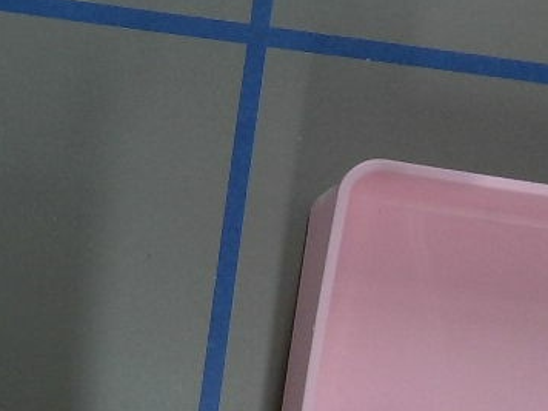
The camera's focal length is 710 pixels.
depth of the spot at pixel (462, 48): 374 mm
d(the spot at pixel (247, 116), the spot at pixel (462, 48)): 114 mm
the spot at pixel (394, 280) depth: 366 mm
